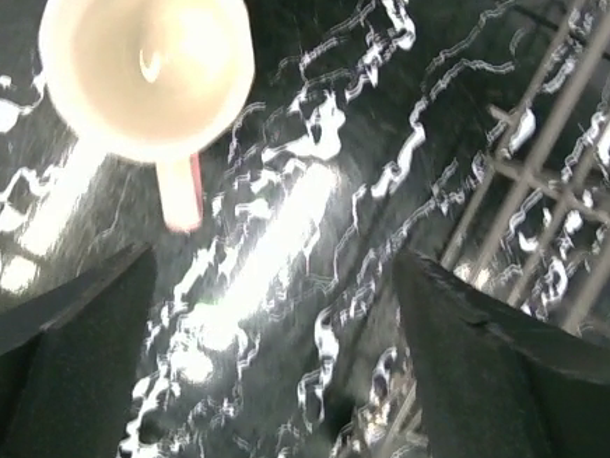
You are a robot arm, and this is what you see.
The mug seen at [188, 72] is the target; the vertical direction the handle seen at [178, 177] needs to travel in the image is up.
Direction to move the gripper sideways, toward the mug: left.
To avoid the handle, the gripper should sidestep right.
